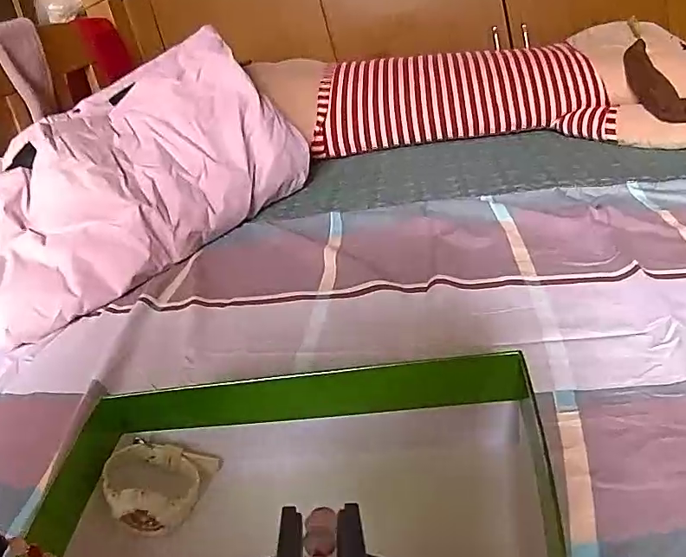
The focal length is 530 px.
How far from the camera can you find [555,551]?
18.7cm

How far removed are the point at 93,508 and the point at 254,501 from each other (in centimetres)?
10.8

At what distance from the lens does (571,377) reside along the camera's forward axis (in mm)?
357

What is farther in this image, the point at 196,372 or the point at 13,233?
the point at 13,233

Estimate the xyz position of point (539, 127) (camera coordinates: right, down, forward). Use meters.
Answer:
(0.350, -0.286, 0.900)

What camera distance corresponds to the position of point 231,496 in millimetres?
324

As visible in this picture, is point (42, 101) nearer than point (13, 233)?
No

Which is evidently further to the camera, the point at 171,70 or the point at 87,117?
the point at 171,70

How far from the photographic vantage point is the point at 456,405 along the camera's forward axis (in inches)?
11.89

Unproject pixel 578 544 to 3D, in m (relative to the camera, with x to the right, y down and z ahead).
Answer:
(0.129, 0.136, 0.241)

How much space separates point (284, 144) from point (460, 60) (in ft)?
1.293

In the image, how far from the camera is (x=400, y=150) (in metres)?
0.934

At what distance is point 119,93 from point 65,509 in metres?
0.689

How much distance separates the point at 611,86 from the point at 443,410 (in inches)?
30.29

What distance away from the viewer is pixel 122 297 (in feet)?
2.130

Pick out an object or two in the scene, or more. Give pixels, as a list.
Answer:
- pink bracelet (320,544)

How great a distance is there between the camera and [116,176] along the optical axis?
0.650 meters

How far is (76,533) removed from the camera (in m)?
0.274
